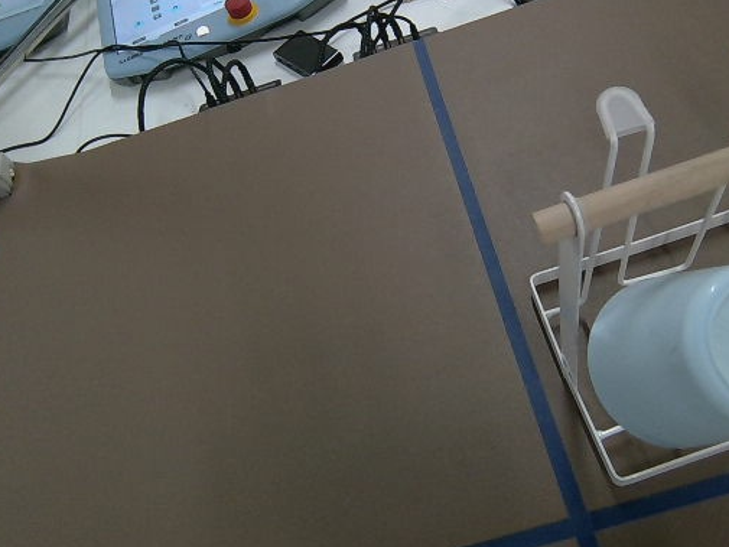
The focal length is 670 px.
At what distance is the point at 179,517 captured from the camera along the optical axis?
418 millimetres

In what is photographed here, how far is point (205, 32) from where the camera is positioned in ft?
2.487

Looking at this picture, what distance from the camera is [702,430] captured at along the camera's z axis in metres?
0.233

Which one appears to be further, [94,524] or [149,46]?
[149,46]

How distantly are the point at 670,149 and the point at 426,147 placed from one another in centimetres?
17.3

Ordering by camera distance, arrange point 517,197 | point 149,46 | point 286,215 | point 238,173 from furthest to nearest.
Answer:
point 149,46 → point 238,173 → point 286,215 → point 517,197

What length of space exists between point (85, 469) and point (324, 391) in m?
0.166

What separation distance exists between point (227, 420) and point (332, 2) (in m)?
0.531

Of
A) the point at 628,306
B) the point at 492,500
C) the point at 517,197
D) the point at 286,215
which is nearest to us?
the point at 628,306

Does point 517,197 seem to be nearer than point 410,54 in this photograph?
Yes

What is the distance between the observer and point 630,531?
347mm

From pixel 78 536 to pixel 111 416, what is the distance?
0.247 feet

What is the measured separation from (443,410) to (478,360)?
38 millimetres

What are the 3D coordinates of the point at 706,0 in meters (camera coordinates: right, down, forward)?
(0.267, -0.213, 0.499)

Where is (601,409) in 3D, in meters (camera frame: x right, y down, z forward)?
(0.135, 0.077, 0.377)

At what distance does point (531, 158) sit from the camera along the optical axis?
474mm

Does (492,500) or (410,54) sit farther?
(410,54)

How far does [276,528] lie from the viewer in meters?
0.399

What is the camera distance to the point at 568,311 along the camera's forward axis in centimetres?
31.1

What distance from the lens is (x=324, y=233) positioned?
49.1 cm

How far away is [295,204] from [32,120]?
47.2 cm

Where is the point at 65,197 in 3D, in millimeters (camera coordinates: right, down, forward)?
(-254, -65, 580)

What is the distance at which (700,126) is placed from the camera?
0.449m
